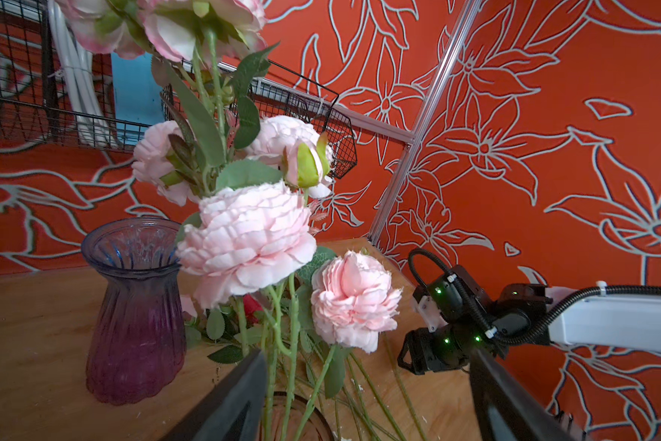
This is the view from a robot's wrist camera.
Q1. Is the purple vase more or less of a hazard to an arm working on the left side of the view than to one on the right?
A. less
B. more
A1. B

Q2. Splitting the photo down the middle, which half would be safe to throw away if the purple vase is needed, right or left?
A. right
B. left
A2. A

